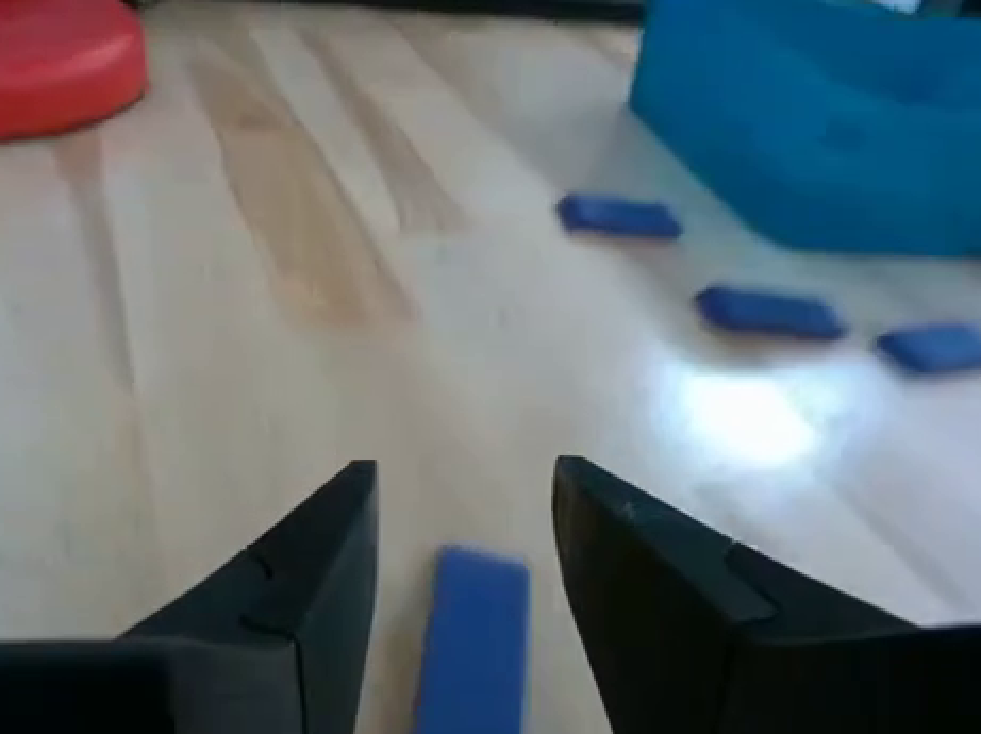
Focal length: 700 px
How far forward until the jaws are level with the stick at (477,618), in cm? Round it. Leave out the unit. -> 2
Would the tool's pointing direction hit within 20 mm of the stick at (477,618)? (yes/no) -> no
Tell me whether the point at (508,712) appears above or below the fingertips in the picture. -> below
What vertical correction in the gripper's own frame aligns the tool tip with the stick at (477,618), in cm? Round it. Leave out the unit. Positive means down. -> 4
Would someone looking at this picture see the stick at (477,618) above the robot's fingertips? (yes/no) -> no
